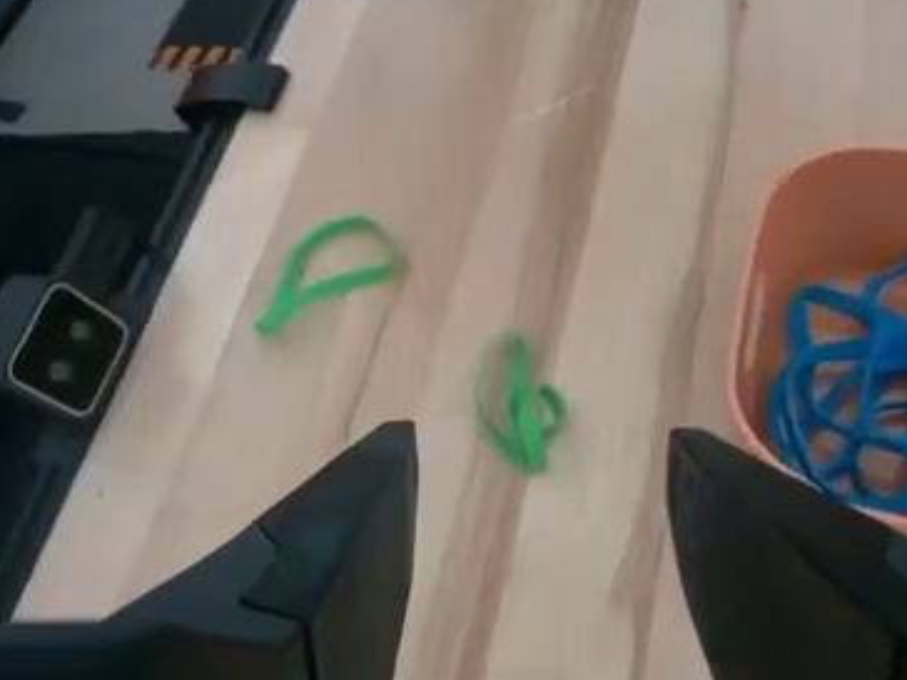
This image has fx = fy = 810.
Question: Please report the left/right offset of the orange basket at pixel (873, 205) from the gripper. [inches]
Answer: Probably 4.3 in right.

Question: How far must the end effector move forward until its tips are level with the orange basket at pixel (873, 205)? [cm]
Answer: 14.4 cm in the pointing direction.

